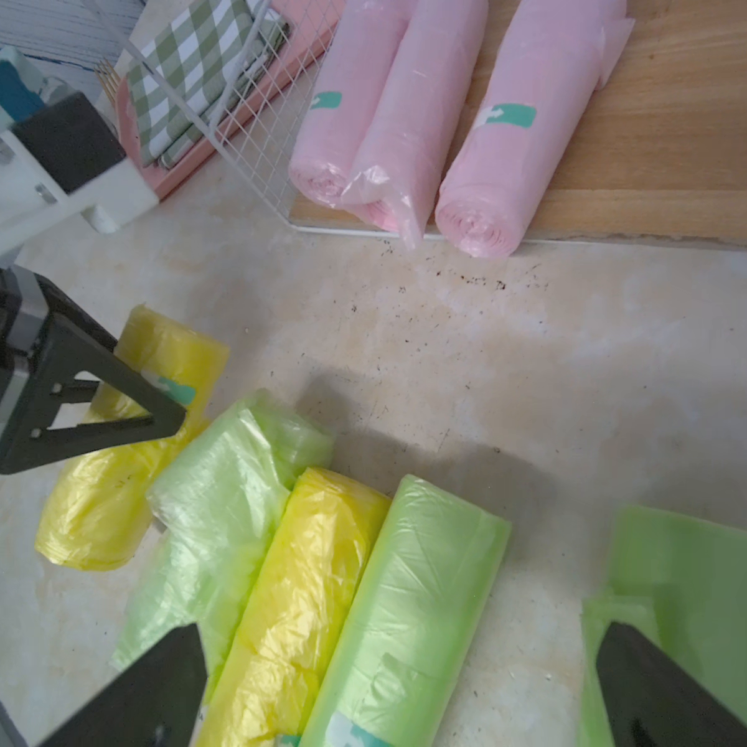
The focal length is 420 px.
If the image is split into two equal columns numbered 0 and 1 from the right, which holds the smooth light-brown wooden board at (709, 149), column 1 or column 0? Answer: column 0
Holding the gripper still, which way must the yellow roll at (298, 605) be shifted, right or left as the camera sees it, to end up at the gripper? Answer: right
